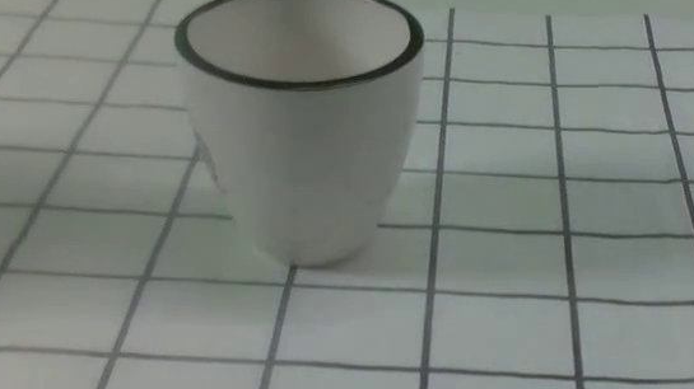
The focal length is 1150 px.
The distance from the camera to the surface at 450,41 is 55.2 centimeters.
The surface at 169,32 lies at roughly 56.2 centimeters from the camera.
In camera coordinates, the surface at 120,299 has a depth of 38.6 centimeters.
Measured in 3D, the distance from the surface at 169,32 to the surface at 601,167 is 22.1 centimeters.
